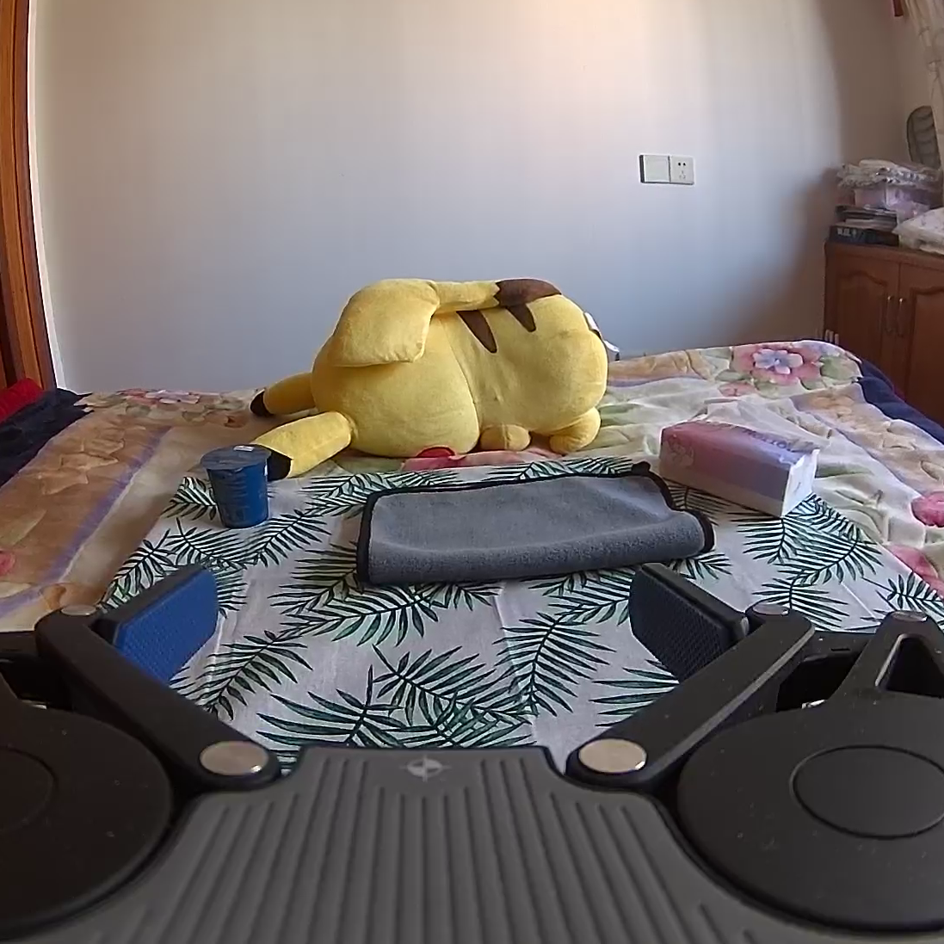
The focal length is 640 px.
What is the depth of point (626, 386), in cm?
103.8
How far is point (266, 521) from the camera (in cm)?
60.8
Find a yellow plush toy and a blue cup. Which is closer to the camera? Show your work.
Yellow plush toy: at (465, 377), depth ≈ 80.2 cm
Blue cup: at (235, 484), depth ≈ 58.1 cm
Depths: 58.1 < 80.2
Closer to the camera: blue cup
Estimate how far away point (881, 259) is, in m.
1.459
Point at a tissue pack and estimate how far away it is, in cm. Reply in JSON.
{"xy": [737, 467], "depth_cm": 57.9}
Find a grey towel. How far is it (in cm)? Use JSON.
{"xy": [530, 527], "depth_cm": 55.2}
